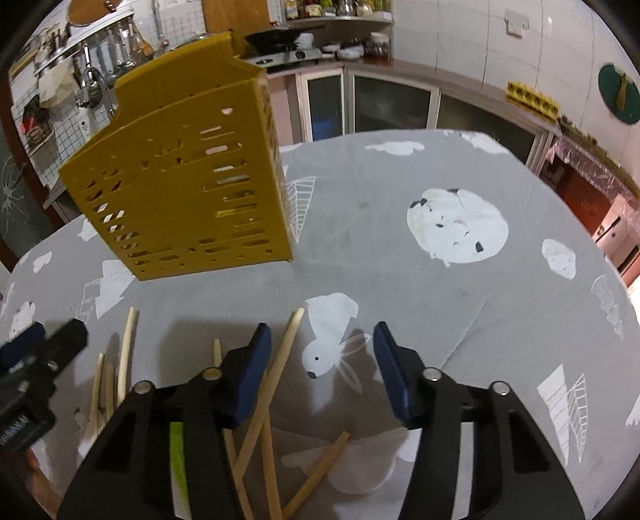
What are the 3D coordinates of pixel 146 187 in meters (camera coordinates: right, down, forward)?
(-0.106, -0.046, 0.117)

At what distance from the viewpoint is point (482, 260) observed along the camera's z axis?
0.561ft

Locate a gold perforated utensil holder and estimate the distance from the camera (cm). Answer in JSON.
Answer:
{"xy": [180, 187], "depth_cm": 12.4}

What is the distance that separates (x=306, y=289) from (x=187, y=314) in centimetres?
9.2

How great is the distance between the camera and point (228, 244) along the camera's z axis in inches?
6.52

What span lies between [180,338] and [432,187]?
26.3 centimetres

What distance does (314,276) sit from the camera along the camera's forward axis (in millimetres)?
174

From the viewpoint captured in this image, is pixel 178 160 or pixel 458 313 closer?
pixel 178 160

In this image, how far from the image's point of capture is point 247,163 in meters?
0.12

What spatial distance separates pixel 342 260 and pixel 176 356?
0.14 m

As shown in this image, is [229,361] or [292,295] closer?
[229,361]

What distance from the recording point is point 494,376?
11.6cm

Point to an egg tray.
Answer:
[532, 100]

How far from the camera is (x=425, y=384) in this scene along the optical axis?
2.72 inches

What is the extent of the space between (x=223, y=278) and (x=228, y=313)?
0.03m

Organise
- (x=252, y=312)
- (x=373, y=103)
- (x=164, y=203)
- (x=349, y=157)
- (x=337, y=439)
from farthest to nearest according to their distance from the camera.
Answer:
(x=373, y=103), (x=349, y=157), (x=252, y=312), (x=164, y=203), (x=337, y=439)

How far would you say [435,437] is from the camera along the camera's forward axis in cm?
4.6

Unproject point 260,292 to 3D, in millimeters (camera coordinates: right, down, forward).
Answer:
(-42, 21, 169)

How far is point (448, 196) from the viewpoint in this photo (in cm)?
22.0
